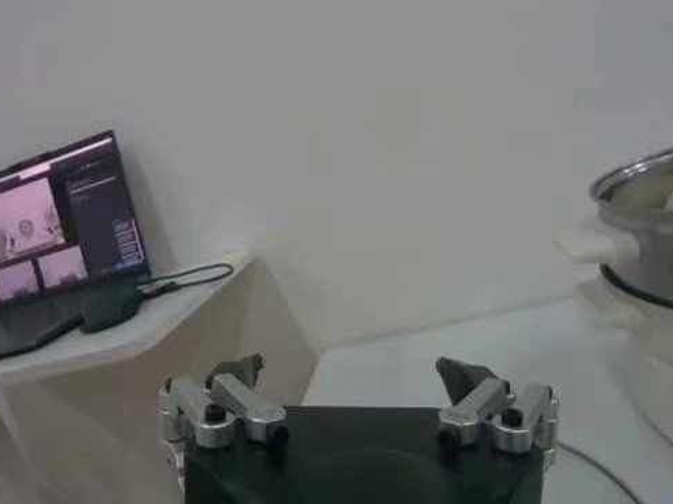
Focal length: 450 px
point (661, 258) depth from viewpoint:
32 centimetres
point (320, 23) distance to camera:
66 centimetres
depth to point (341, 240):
74 centimetres
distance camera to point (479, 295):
72 centimetres
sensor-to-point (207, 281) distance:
60 centimetres
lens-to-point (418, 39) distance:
64 centimetres
